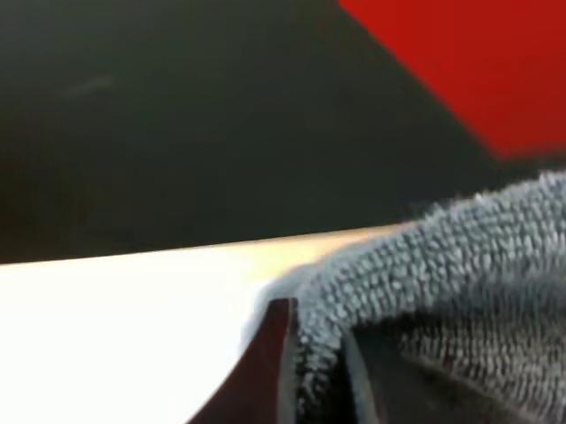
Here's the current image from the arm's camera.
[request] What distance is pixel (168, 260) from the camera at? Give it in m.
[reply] 0.521
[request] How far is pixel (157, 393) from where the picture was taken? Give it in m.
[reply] 0.447
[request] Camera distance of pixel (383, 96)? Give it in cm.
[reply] 58.2
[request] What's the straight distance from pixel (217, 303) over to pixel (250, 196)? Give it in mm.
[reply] 135
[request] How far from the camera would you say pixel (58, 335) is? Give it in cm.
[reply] 53.2
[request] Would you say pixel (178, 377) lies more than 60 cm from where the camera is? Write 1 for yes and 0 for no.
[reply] 0
